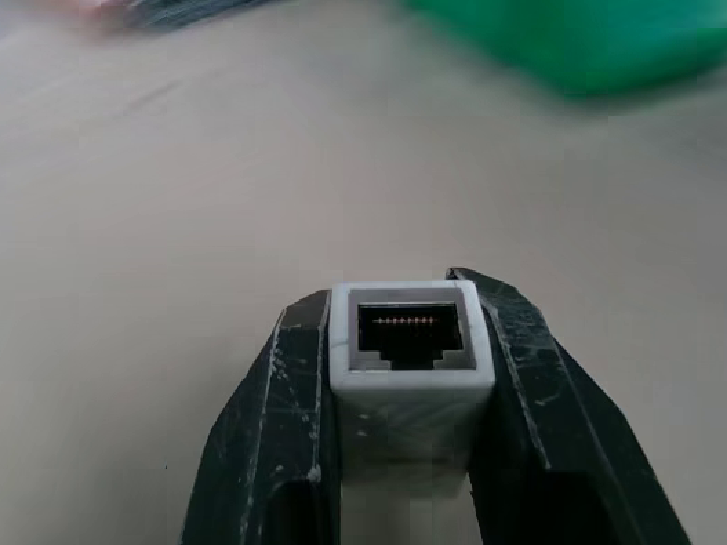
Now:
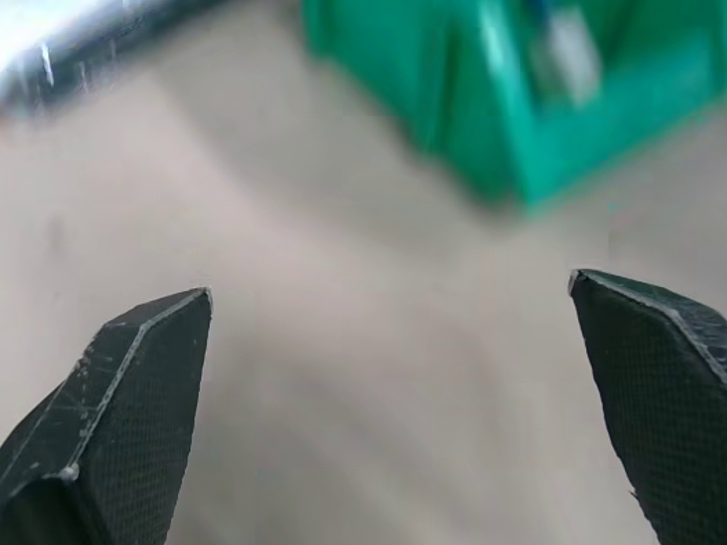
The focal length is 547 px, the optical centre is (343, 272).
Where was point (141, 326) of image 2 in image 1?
on the gripper
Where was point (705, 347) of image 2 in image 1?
on the gripper
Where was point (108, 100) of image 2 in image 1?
[156, 45]
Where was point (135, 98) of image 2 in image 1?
[181, 45]
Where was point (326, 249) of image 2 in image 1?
[343, 139]
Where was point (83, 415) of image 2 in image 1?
on the gripper
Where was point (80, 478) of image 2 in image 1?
on the gripper
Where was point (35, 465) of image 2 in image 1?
on the gripper
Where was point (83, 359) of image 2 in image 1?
on the gripper
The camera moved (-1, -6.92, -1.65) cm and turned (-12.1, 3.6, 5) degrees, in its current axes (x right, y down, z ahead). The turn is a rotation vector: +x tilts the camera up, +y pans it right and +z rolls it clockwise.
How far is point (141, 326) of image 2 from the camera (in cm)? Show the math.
Same point in image 1: it moves with the camera, so can't triangulate
Depth ~ 7.6 cm
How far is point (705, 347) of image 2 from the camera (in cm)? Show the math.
Same point in image 1: it moves with the camera, so can't triangulate
Depth ~ 6.8 cm
